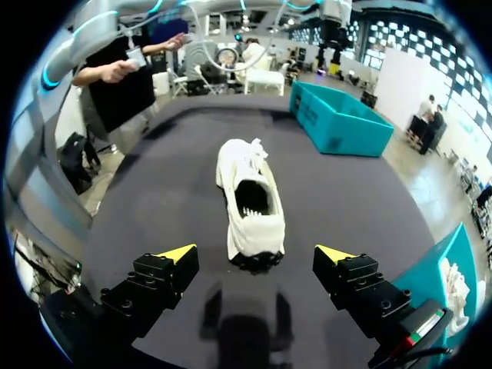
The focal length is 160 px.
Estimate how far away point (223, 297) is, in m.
0.20
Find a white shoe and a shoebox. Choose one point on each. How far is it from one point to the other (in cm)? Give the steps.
White shoe: pixel (257, 222), depth ≈ 17.3 cm
Shoebox: pixel (342, 126), depth ≈ 38.7 cm
Offset in the image plane ≈ 32.2 cm
Depth offset = 38.7 − 17.3 = 21.4 cm
Distance = √(offset in the image plane² + depth offset²) = √(32.2² + 21.4²) = 38.7 cm
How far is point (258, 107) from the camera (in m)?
0.68
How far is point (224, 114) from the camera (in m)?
0.60
